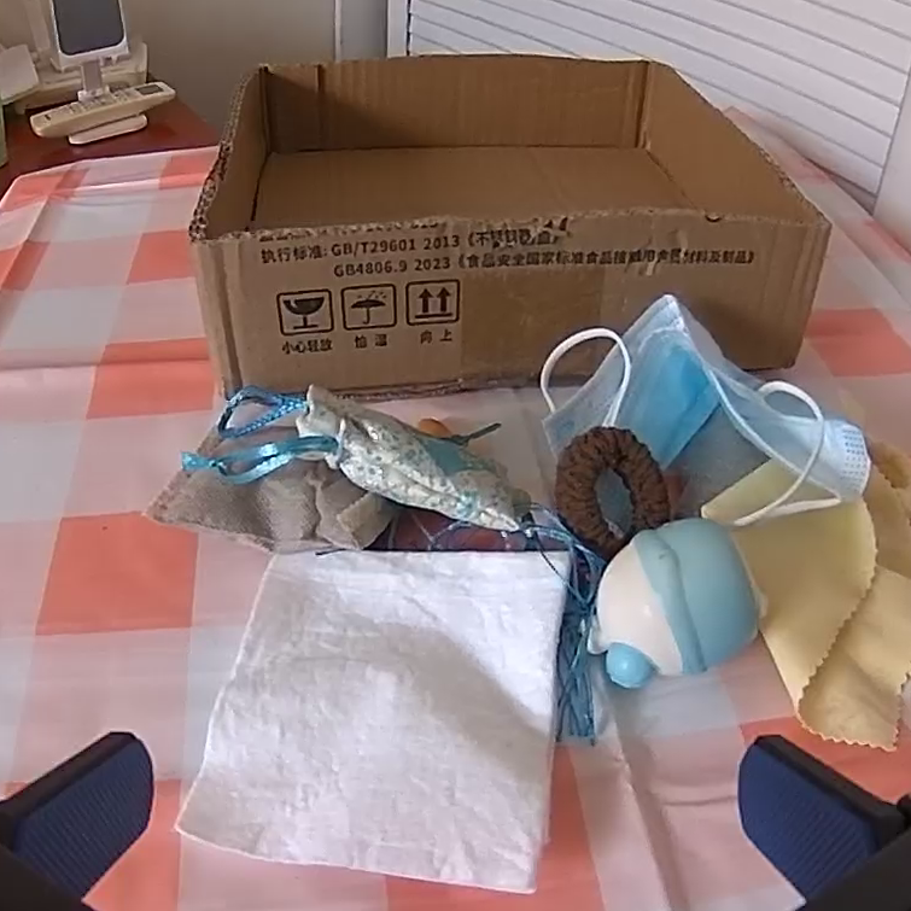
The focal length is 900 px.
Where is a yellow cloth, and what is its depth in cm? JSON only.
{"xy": [842, 612], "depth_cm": 26.8}
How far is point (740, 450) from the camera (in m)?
0.320
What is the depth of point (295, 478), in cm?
30.1
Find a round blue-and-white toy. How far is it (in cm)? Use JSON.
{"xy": [676, 606], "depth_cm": 24.5}
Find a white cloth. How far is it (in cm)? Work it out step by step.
Location: (391, 713)
Edges: (224, 683), (555, 725)
Span in pixels = √((555 − 224)² + (725 − 683)²) = 334 px
Actual span ≈ 9.6 cm
Depth = focal length × actual span ÷ span in pixels = 900 × 9.6 ÷ 334 = 25.9 cm
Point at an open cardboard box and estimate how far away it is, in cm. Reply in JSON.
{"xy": [513, 298], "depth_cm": 33.8}
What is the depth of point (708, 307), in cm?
34.9
